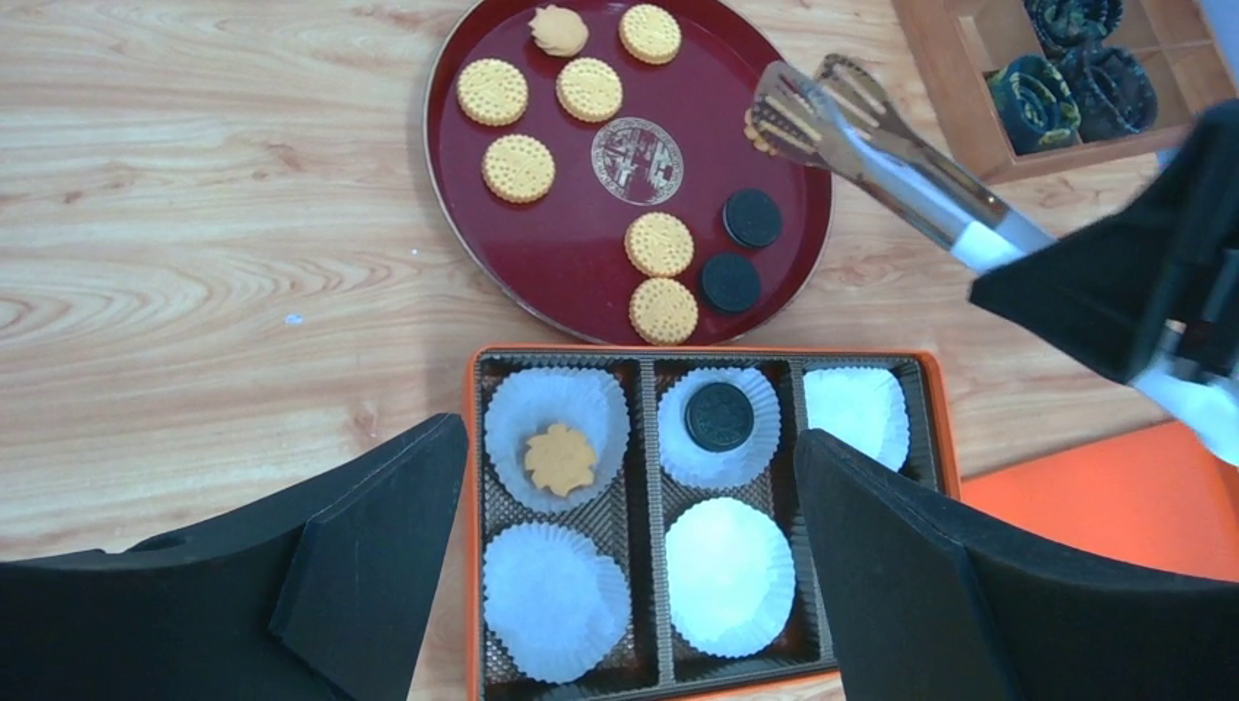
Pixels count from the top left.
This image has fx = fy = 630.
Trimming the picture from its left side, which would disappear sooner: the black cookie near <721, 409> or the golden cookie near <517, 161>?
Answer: the golden cookie
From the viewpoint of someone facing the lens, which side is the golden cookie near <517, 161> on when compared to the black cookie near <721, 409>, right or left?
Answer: right
